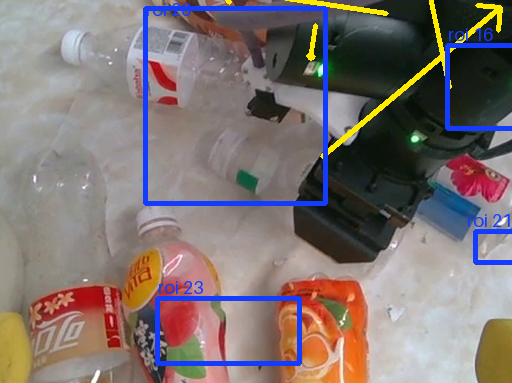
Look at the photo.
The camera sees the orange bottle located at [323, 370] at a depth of 11.6 inches.
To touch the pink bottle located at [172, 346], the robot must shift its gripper 1.9 inches to the left, 6.0 inches down and 5.6 inches forward.
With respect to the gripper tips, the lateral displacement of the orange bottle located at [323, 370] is 1.7 inches to the right.
